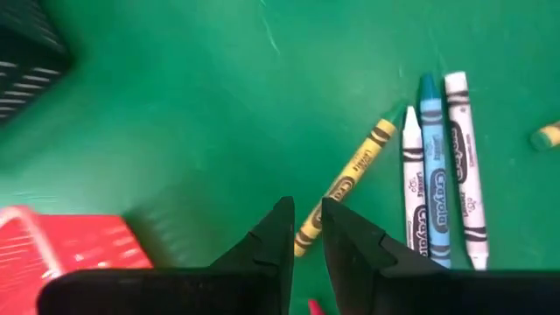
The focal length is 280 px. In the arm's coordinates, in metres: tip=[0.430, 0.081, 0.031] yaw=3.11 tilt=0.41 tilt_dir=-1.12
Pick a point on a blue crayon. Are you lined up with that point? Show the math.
Blue crayon: at (433, 176)
Spot straight below the gripper: (316, 199)
Error right in the image: about 0.053 m
Error up in the image: about 0.013 m
Image right, in the arm's axes = (cos(yaw), sin(yaw)) = (cos(3.11), sin(3.11)) = (-1.000, 0.032)
Image up, in the arm's axes = (-sin(yaw), cos(yaw)) = (-0.032, -1.000)
Move = error right * image right + error up * image up = 0.053 * (-1.000, 0.032) + 0.013 * (-0.032, -1.000) = (-0.053, -0.011) m
Goal = tip + move = (0.430, 0.081) + (-0.053, -0.011) = (0.377, 0.070) m
Length of the move = sqrt((-0.053)^2 + (-0.011)^2) = 0.054 m
Lined up (within 0.02 m)? 0.054 >= 0.02, so no
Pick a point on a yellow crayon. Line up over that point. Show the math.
Yellow crayon: at (350, 176)
Spot straight below the gripper: (316, 199)
Error right in the image: about 0.017 m
Error up in the image: about 0.013 m
Image right, in the arm's axes = (cos(yaw), sin(yaw)) = (cos(3.11), sin(3.11)) = (-1.000, 0.032)
Image up, in the arm's axes = (-sin(yaw), cos(yaw)) = (-0.032, -1.000)
Move = error right * image right + error up * image up = 0.017 * (-1.000, 0.032) + 0.013 * (-0.032, -1.000) = (-0.017, -0.012) m
Goal = tip + move = (0.430, 0.081) + (-0.017, -0.012) = (0.413, 0.069) m
Length of the move = sqrt((-0.017)^2 + (-0.012)^2) = 0.021 m
Lined up to begin with (within 0.02 m)? 0.021 >= 0.02, so no
